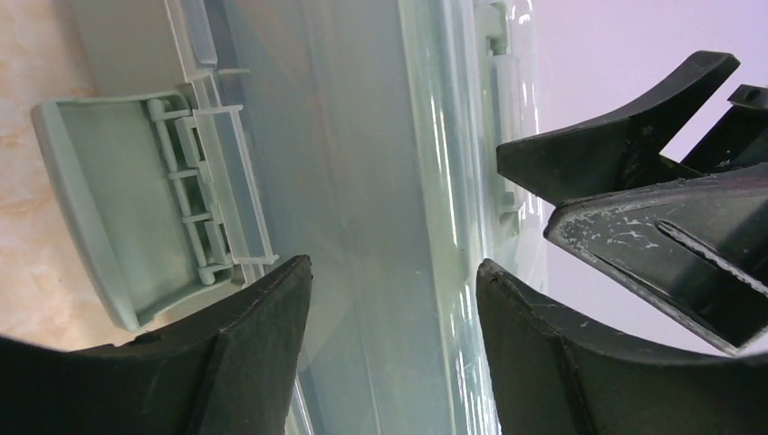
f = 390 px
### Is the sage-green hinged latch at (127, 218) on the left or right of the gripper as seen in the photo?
Left, no doubt.

